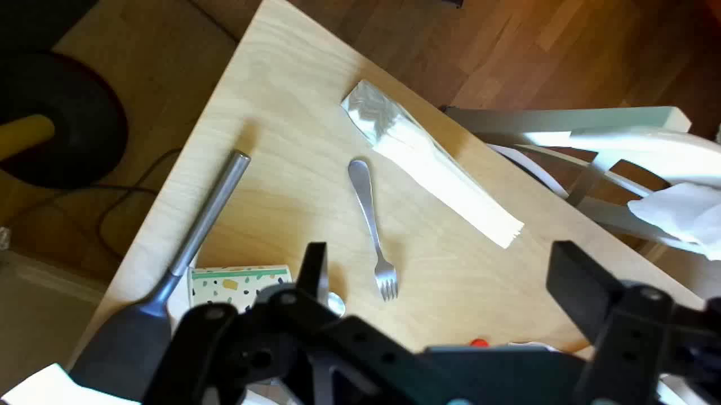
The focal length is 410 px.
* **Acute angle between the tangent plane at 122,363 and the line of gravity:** 60 degrees
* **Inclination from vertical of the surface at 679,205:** 20 degrees
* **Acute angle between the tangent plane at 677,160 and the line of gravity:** 28 degrees
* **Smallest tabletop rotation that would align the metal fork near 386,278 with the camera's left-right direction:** 77 degrees
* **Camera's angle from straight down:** 25 degrees
